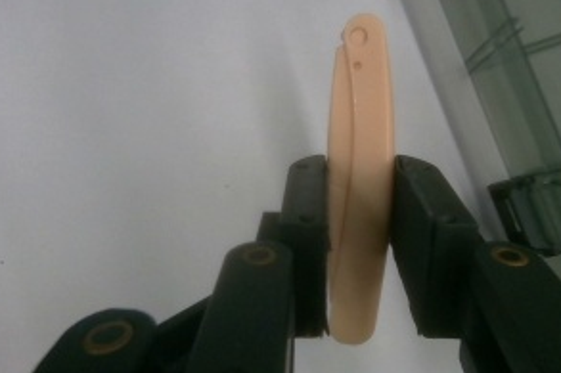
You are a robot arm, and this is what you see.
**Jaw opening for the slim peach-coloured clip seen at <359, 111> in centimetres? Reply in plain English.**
The slim peach-coloured clip seen at <359, 111>: about 1.3 centimetres.

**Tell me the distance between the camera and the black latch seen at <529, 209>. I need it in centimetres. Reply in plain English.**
13.7 centimetres.

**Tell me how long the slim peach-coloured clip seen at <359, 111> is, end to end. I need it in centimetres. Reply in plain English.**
About 7.4 centimetres.

